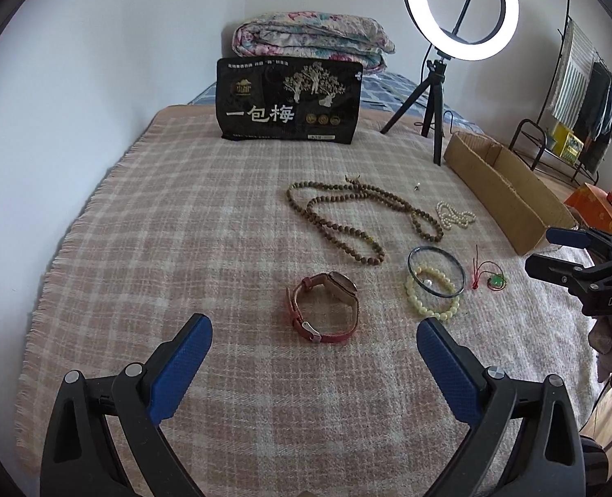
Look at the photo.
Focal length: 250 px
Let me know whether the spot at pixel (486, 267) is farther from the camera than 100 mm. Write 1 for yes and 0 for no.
1
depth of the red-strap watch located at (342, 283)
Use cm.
20.4 cm
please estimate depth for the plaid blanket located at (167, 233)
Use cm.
24.5 cm
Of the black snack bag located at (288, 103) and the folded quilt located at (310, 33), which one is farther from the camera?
The folded quilt
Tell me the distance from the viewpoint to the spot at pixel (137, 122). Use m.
0.392 m
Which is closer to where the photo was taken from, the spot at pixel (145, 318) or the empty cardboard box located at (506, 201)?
The spot at pixel (145, 318)
